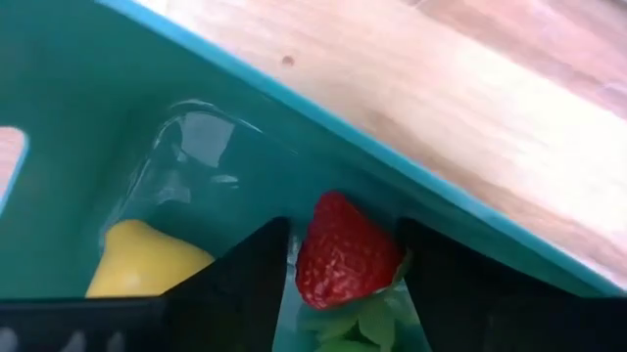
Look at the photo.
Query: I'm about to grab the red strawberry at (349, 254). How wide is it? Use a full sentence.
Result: The real width of the red strawberry at (349, 254) is roughly 3 centimetres.
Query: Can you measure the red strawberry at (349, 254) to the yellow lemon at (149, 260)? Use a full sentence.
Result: The distance separating the red strawberry at (349, 254) and the yellow lemon at (149, 260) is roughly 5 centimetres.
